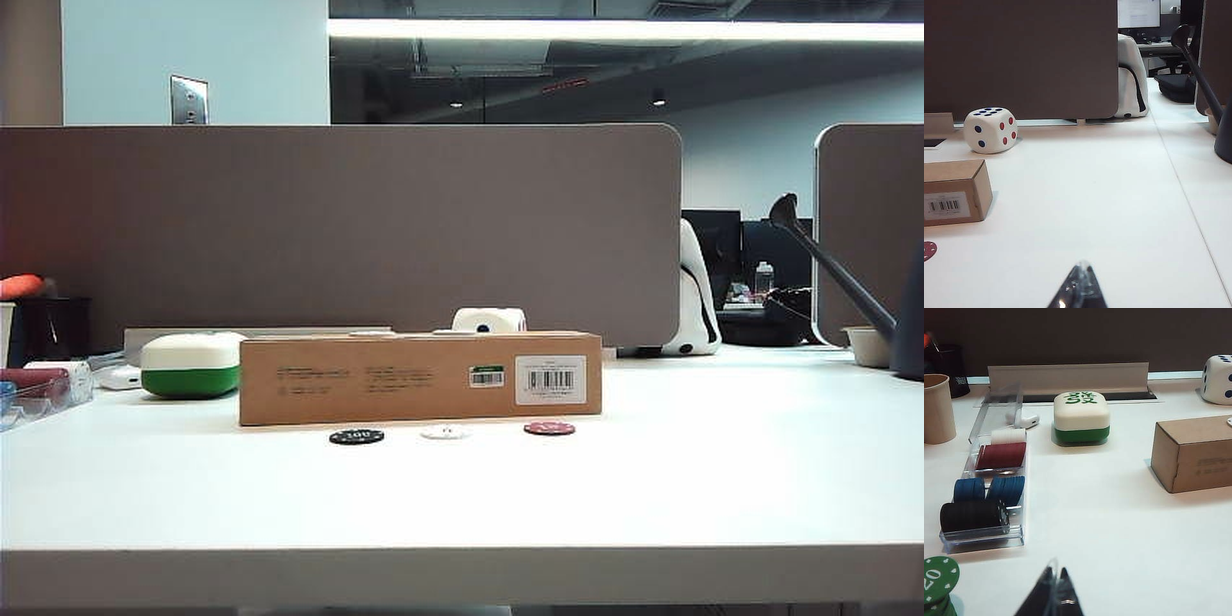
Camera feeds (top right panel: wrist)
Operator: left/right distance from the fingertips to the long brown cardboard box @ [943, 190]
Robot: Roughly 21.3 cm to the left.
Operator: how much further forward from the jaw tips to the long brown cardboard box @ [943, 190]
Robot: I'd say 23.5 cm.
